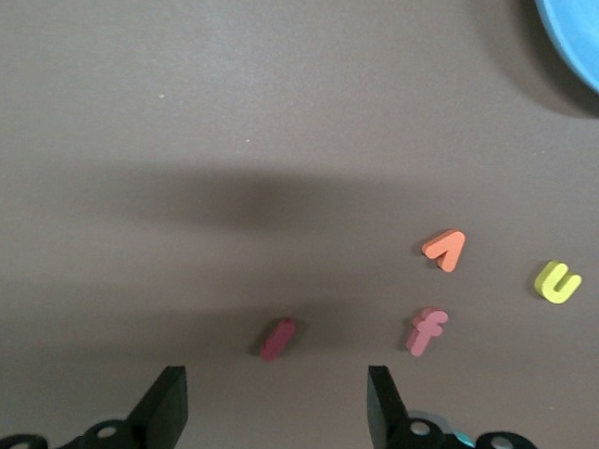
Q1. Find the distance between the blue plate located at 594,24 and the camera. Reply in plain English.
A1. The scene depth at the blue plate located at 594,24 is 22.5 cm.

Q2. Give me the range from the camera to point 453,193. Reply in plain English.
A2. Relative to the camera, point 453,193 sits at a depth of 24.8 cm.

Q3. Next, the distance between the blue plate located at 594,24 and point 538,80. Reply in plain English.
A3. The vector from the blue plate located at 594,24 to point 538,80 has a length of 3.7 cm.

Q4. Tell me how far it is between point 237,388 and point 492,228. Reply in plain English.
A4. Point 237,388 and point 492,228 sit about 18.5 cm from each other.

